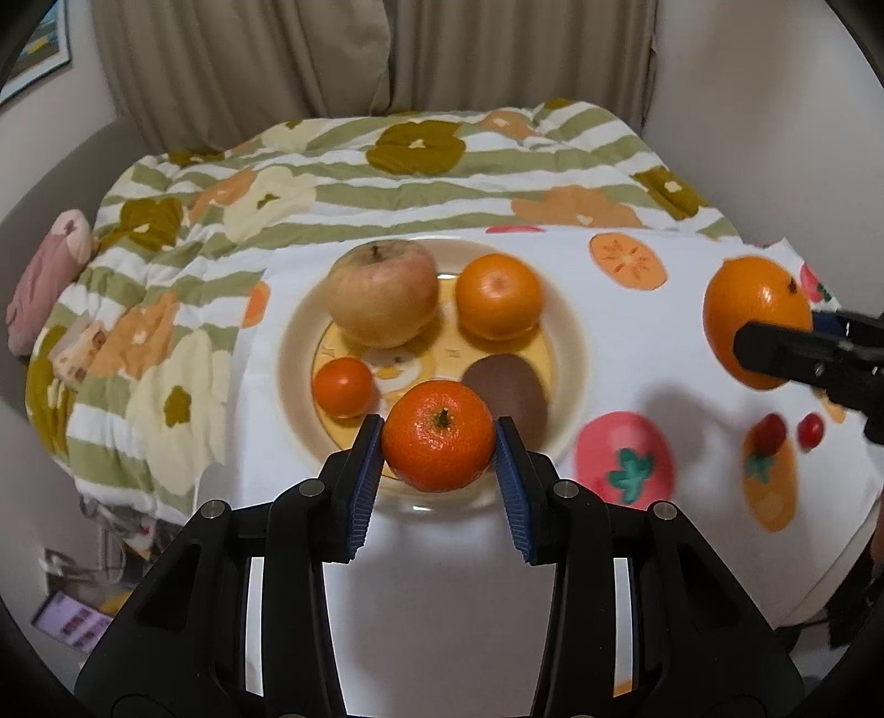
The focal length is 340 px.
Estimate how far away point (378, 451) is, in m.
0.105
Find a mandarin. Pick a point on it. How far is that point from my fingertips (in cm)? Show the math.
Where the fingertips would meet: pixel (439, 426), depth ~ 13.1 cm
Mandarin: pixel (438, 436), depth ~ 10.0 cm
Forward = object depth - fingertip depth = 10.0 - 13.1 = -3.1 cm
Right of the fingertips ~ 0.0 cm
Down from the fingertips ~ -0.5 cm
Total distance = sqrt(forward**2 + right**2 + down**2) = sqrt((-3.1)**2 + 0.0**2 + (-0.5)**2) = 3.1 cm
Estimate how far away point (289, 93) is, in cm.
87.4
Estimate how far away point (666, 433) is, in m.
0.189
